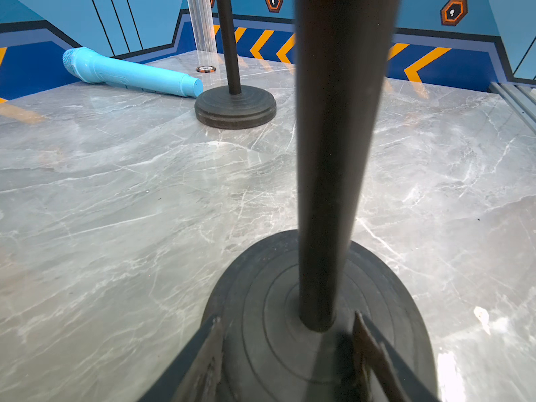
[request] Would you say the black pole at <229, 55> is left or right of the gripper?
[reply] left
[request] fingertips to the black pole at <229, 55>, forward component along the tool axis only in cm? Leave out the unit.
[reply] 26.2
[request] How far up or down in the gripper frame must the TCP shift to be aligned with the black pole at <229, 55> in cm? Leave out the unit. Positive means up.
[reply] 10.9
